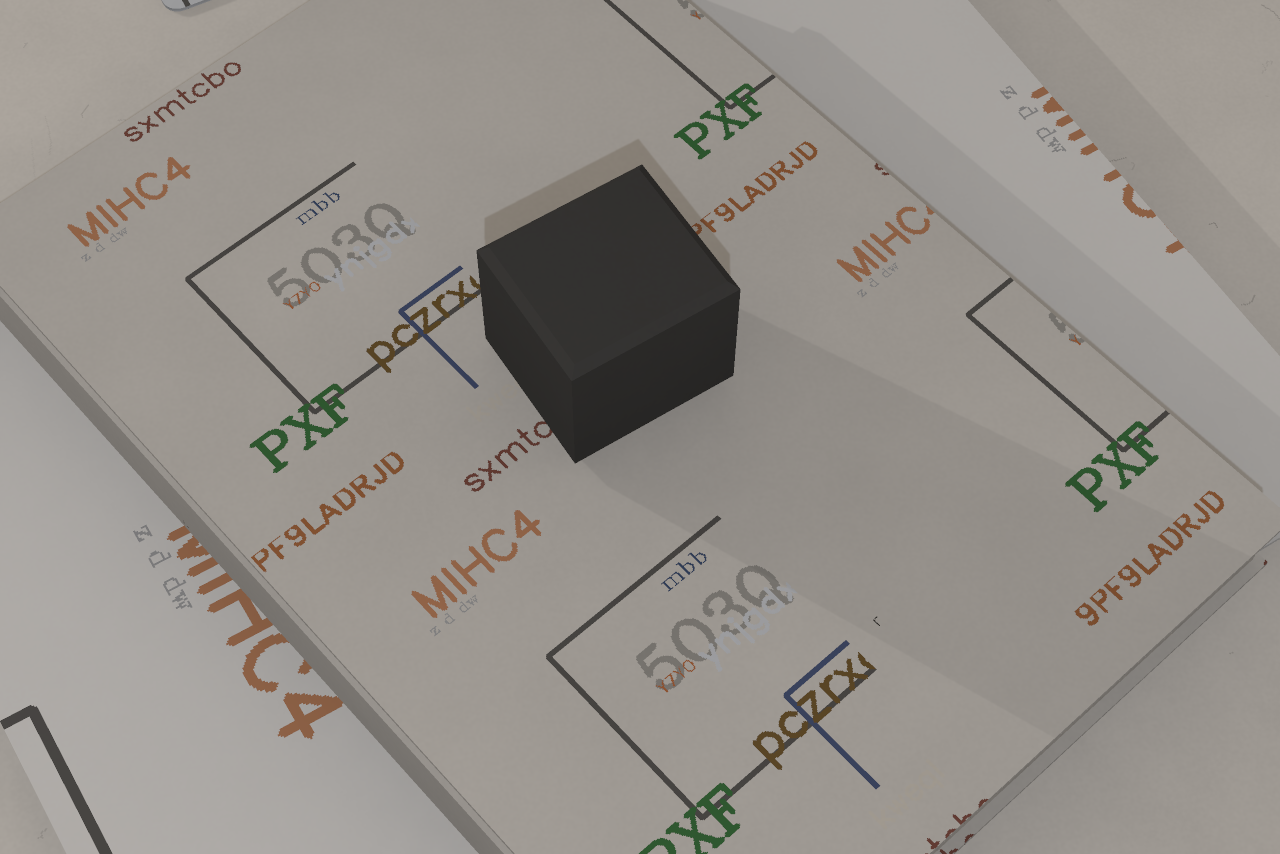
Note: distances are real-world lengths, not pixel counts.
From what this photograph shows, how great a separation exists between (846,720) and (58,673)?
12.6cm

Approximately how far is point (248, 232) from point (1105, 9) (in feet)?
0.575

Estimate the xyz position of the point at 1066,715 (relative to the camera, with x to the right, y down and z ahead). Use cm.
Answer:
(6.4, 4.3, 33.7)

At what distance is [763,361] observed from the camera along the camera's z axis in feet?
1.204

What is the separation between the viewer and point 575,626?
344 millimetres

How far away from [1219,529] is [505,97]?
0.143 m

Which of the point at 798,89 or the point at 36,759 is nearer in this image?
the point at 36,759

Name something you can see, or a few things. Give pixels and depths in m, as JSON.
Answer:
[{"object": "block", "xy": [609, 312], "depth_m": 0.338}]

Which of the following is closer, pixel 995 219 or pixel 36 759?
pixel 36 759

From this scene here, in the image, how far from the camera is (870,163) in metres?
0.387

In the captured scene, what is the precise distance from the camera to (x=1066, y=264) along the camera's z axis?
1.302ft

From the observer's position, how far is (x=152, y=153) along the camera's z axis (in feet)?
1.270

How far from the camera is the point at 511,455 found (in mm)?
358

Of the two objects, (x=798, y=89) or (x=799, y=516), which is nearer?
(x=799, y=516)

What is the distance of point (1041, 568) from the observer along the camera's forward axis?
349 mm

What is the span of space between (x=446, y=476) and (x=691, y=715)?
56 mm

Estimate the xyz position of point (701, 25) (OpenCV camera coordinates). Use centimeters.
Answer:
(1.1, -7.2, 40.2)

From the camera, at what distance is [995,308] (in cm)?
37.2
